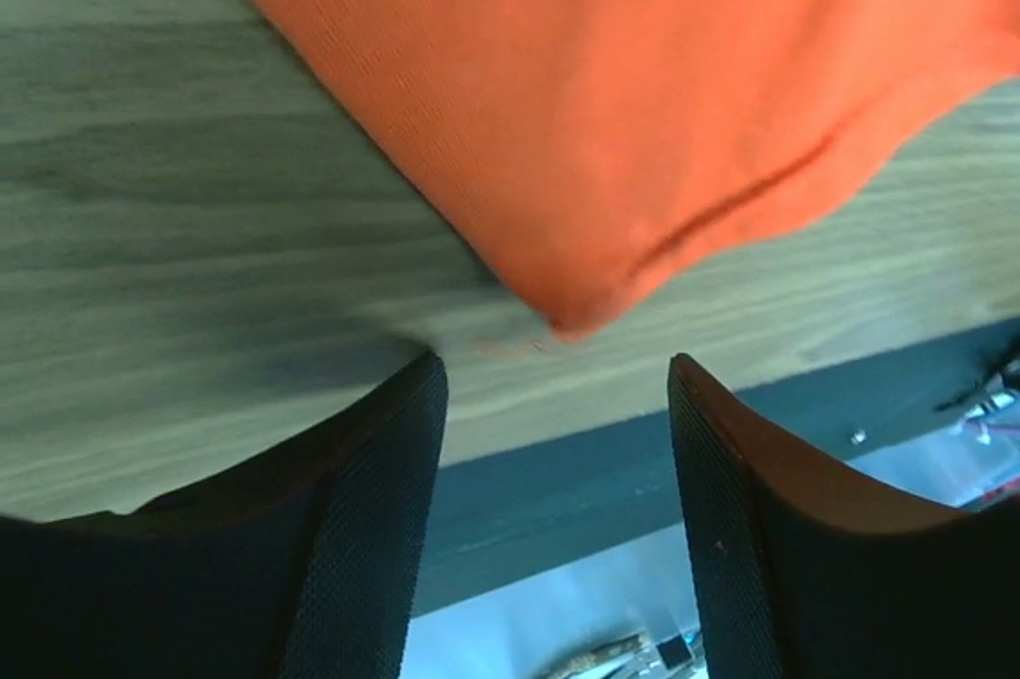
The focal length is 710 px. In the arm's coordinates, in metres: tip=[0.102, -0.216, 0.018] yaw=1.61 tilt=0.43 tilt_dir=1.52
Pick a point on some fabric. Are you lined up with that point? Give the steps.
Fabric: pixel (635, 56)
Spot straight below the gripper: (537, 326)
Offset right in the picture ≈ 0.020 m
Offset up in the picture ≈ 0.064 m
Picture right, in the arm's axes = (cos(yaw), sin(yaw)) = (cos(1.61), sin(1.61)) = (-0.039, 0.999)
Picture up, in the arm's axes = (-sin(yaw), cos(yaw)) = (-0.999, -0.039)
Move = offset right × picture right + offset up × picture up = 0.020 × (-0.039, 0.999) + 0.064 × (-0.999, -0.039) = (-0.065, 0.017) m
Goal = tip + move = (0.102, -0.216) + (-0.065, 0.017) = (0.037, -0.199) m
Length of the move = √((-0.065)² + 0.017²) = 0.067 m
Lined up (within 0.02 m)? 0.067 ≥ 0.02, so no
